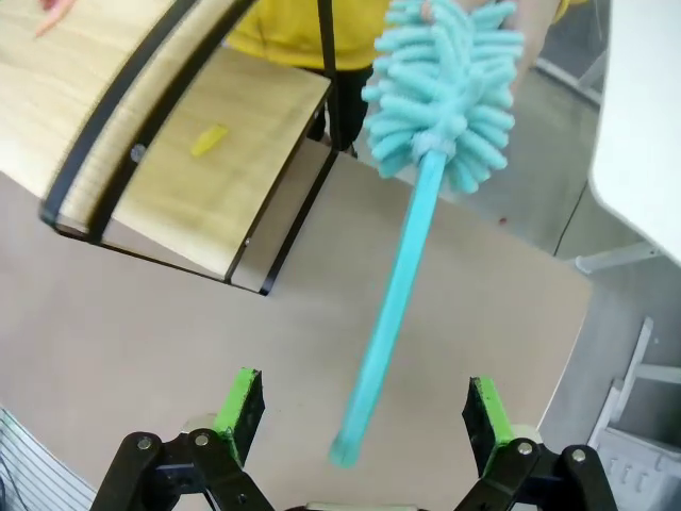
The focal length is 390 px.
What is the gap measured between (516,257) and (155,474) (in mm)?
442

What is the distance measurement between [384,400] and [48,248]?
1.936ft

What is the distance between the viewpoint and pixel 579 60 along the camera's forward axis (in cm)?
109.5

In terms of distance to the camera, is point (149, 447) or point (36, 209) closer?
point (149, 447)

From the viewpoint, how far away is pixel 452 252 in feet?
1.463

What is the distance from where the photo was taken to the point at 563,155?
1.113 metres

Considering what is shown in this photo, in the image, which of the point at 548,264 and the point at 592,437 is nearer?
the point at 548,264

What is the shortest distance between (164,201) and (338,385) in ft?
0.924

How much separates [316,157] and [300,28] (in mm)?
210

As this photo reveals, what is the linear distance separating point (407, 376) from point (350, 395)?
7.0cm

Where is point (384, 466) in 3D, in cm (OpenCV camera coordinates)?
(6.3, 24.1, 42.4)

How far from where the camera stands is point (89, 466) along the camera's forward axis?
485mm

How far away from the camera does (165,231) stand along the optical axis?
328mm

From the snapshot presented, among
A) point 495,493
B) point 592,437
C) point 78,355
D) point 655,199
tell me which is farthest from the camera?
point 592,437

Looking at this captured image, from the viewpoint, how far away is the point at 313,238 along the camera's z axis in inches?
18.70

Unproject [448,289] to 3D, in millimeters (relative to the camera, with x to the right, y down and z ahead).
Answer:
(136, 26, 441)

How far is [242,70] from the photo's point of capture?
0.341 m

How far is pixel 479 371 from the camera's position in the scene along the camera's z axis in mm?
422

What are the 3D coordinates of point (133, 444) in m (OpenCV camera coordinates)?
(-0.059, 0.053, 0.096)

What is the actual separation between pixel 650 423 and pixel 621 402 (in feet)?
0.646

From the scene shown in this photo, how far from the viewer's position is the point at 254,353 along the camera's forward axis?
466 millimetres

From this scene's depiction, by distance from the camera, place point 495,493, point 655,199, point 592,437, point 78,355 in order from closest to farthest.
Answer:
point 495,493
point 655,199
point 78,355
point 592,437

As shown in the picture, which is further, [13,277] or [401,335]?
[13,277]
